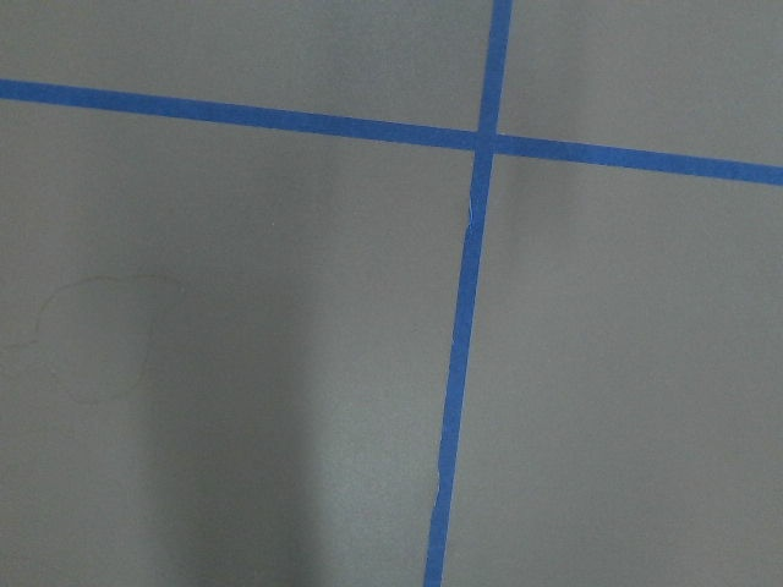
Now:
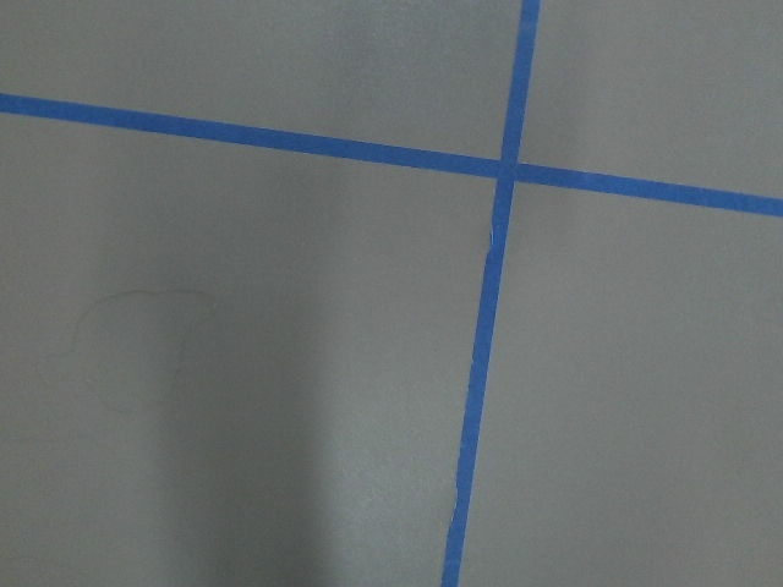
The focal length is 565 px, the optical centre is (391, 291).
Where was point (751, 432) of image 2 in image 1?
[743, 410]
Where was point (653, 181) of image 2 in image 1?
[639, 151]
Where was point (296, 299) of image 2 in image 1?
[268, 281]
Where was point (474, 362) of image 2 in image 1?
[454, 343]
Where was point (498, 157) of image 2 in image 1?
[475, 128]
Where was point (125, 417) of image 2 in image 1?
[96, 406]
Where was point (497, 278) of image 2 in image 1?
[476, 255]
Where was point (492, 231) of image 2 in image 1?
[470, 207]
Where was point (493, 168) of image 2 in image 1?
[470, 140]
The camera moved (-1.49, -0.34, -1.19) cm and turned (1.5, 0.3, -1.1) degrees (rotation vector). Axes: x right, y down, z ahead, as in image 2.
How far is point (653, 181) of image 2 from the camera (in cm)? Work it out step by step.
Same point in image 1: (639, 151)
Lens distortion: small
Corrected for the turn = (639, 151) rotated by (-1.5, -0.3, 1.1) degrees = (636, 172)
Parallax in x = 636 - 653 = -17 px
Pixels from centre = 636 - 391 = 245 px
Depth = (focal length × move right - pixels from centre × move ahead) / parallax = (565 × (-1.49) - 245 × (-1.19)) / (-17) = (-841.85 - (-291.55)) / (-17) = -550.3 / (-17) = 32.4 cm
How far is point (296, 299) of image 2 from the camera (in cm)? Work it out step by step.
Same point in image 1: (268, 281)
Lens distortion: small
Corrected for the turn = (268, 281) rotated by (-1.5, -0.3, 1.1) degrees = (265, 293)
Parallax in x = 265 - 296 = -31 px
Pixels from centre = 265 - 391 = -126 px
Depth = (focal length × move right - pixels from centre × move ahead) / parallax = (565 × (-1.49) - (-126) × (-1.19)) / (-31) = (-841.85 - 149.94) / (-31) = -991.79 / (-31) = 32.0 cm
